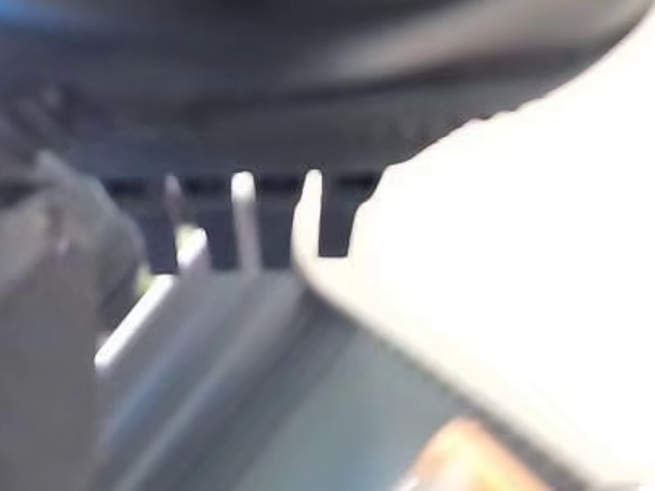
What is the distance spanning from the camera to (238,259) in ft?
0.41

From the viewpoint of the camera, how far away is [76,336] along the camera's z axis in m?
0.07

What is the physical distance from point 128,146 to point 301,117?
25 millimetres

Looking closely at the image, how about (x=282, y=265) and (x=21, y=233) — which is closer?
(x=21, y=233)

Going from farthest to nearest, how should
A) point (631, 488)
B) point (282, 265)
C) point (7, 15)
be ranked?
point (631, 488) > point (282, 265) > point (7, 15)

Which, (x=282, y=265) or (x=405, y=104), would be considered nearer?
(x=405, y=104)

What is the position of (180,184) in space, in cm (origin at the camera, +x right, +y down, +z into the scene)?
(-2.7, -1.1, 8.9)

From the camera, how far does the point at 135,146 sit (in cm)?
6.8

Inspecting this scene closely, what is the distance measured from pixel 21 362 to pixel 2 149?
30 mm

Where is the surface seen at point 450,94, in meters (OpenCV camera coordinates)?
(0.015, -0.019, 0.065)

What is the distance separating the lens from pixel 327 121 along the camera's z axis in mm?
69

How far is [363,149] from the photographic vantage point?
78 millimetres

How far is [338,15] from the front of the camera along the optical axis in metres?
0.05

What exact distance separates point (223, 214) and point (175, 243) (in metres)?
0.01

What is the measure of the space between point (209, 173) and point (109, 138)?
1.7 centimetres

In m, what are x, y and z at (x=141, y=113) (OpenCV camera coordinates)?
(-0.023, -0.016, 0.060)

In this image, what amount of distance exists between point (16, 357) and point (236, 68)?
0.05 meters

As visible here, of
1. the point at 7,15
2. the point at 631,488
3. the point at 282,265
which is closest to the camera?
the point at 7,15

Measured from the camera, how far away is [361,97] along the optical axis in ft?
0.21

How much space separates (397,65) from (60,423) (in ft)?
0.24

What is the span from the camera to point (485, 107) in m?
0.07

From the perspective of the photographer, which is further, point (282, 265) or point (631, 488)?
point (631, 488)

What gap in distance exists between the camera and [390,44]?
5.7 centimetres
